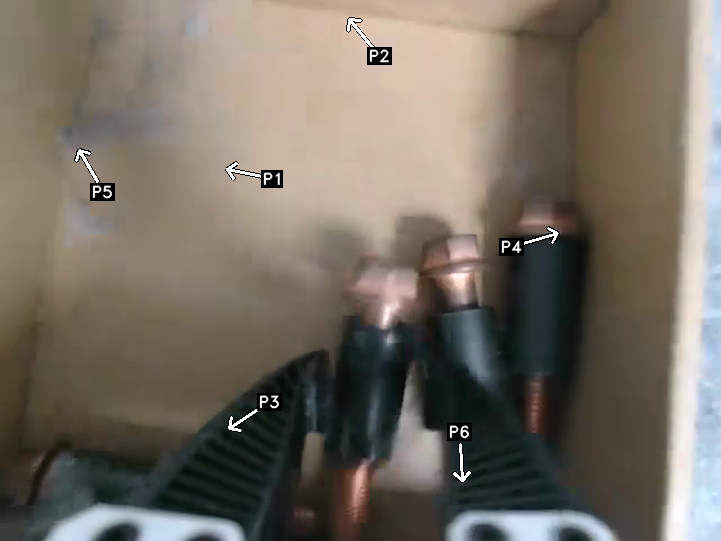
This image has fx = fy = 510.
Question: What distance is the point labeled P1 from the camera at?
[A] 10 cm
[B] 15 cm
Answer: B

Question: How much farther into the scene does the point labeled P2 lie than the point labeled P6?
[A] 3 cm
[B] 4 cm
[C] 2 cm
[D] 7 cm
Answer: D

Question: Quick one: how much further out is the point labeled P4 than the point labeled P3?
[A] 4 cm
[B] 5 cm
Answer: A

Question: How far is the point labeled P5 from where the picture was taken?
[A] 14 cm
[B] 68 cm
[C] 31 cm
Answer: A

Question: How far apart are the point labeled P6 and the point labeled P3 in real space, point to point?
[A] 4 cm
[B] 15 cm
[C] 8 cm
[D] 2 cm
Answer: A

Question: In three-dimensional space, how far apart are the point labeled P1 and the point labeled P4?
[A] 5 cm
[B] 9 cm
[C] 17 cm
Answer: B

